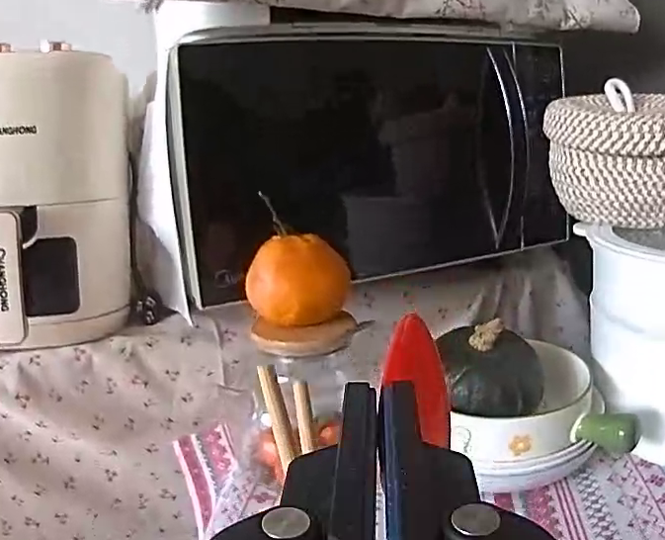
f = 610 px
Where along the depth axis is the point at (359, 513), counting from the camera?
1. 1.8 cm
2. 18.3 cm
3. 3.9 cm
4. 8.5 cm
4
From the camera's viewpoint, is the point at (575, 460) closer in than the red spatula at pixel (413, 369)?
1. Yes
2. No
2
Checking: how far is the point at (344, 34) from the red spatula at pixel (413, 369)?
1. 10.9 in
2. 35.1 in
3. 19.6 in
3
